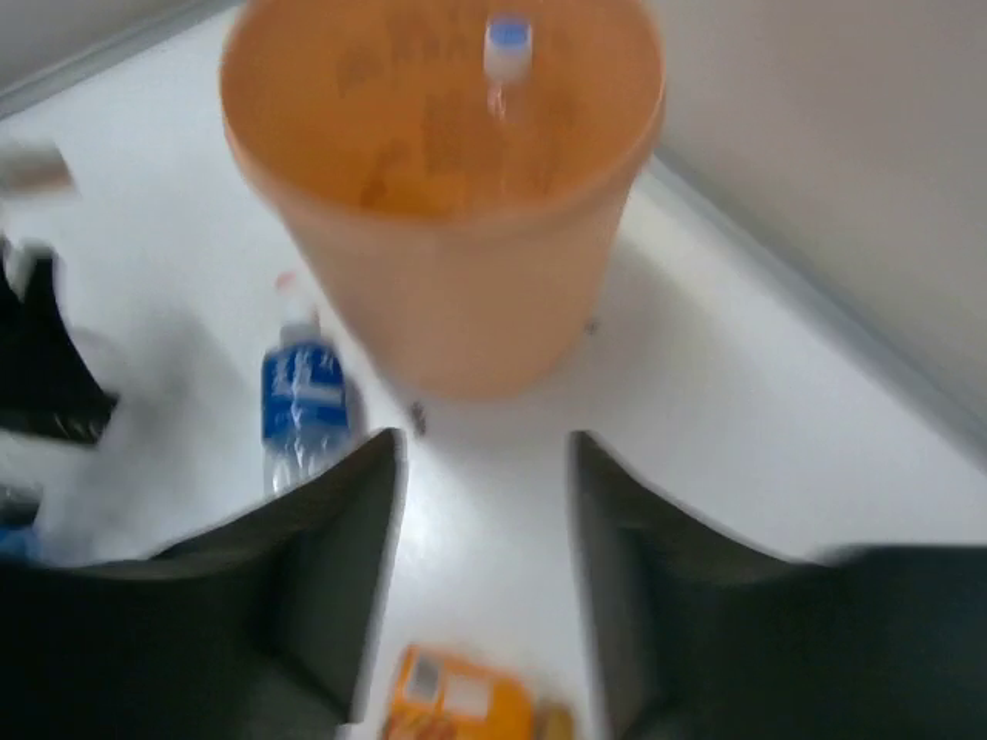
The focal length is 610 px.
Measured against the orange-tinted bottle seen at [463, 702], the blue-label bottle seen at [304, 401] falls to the left in the image.
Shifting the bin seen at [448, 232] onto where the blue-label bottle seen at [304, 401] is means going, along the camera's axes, 11.7 cm to the left, 8.5 cm down and 15.7 cm forward.
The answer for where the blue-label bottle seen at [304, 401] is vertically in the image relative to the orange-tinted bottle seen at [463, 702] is up.
